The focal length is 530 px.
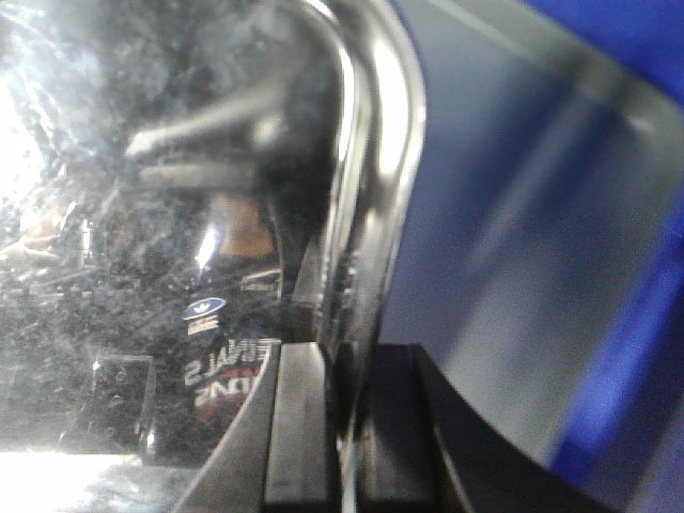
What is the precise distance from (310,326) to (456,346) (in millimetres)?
117

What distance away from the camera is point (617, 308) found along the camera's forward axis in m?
0.233

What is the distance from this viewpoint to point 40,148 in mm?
118

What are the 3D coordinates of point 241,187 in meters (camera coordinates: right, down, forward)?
(-0.024, -0.012, 0.124)

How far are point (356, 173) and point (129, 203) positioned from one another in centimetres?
5.4

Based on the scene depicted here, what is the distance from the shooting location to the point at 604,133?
0.233 meters

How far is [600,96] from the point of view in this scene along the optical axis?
0.757 ft

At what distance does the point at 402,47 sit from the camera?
4.51 inches

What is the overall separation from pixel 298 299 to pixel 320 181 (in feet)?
0.099

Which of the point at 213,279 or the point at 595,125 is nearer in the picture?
the point at 213,279

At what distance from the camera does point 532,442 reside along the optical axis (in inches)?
8.95

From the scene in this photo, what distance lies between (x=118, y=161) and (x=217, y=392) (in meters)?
0.065

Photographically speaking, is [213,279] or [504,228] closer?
[213,279]

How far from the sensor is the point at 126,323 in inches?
5.28

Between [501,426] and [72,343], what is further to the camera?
[501,426]

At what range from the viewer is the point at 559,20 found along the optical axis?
223 millimetres

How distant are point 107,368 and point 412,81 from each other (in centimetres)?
10.4

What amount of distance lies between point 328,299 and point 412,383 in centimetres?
3.1

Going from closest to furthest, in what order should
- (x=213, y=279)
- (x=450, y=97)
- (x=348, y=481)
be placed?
(x=348, y=481)
(x=213, y=279)
(x=450, y=97)

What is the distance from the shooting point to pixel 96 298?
0.131 metres

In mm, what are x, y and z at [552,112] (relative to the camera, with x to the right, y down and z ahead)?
(91, -55, 231)

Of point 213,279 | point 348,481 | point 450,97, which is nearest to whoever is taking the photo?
point 348,481

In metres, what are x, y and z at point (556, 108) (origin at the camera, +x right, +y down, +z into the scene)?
(0.093, -0.057, 0.231)
